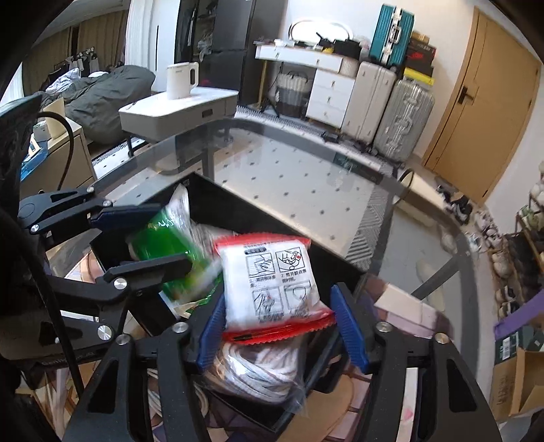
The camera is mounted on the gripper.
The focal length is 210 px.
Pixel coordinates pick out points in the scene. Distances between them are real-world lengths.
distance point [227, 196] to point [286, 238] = 7 cm
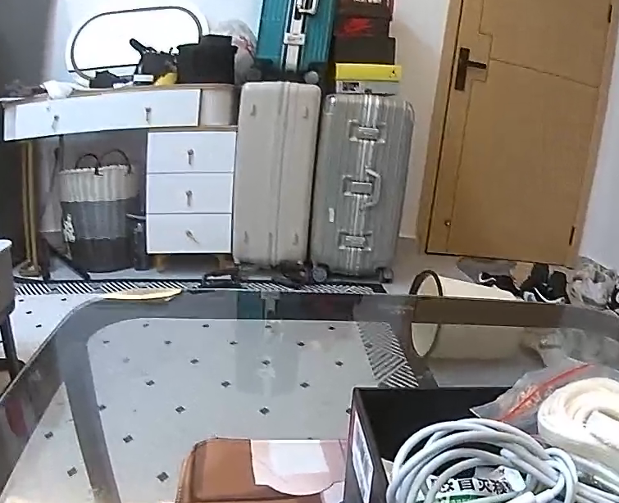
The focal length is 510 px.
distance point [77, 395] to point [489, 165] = 235 cm
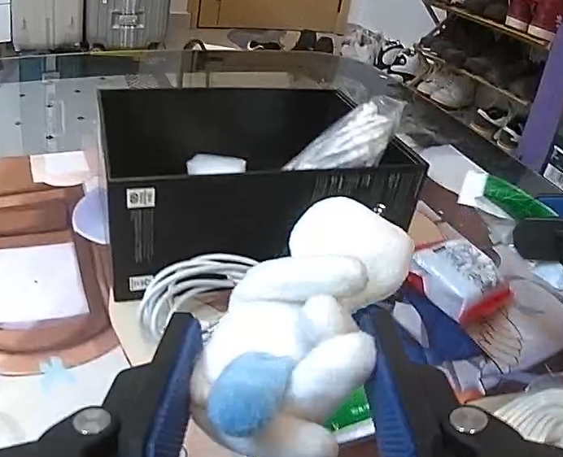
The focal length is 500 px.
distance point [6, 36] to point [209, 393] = 203 cm
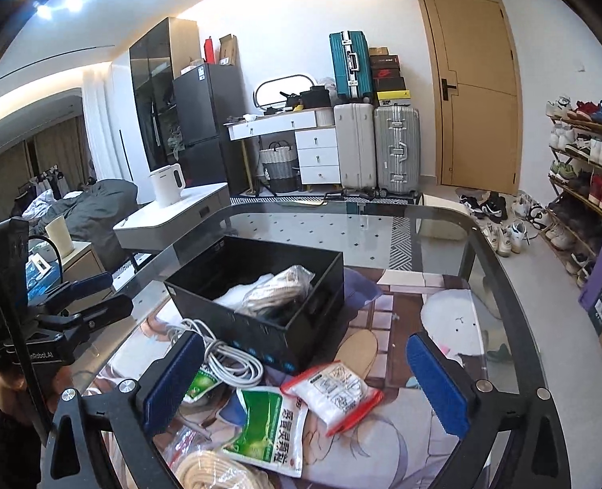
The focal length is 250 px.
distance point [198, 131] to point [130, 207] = 102 cm
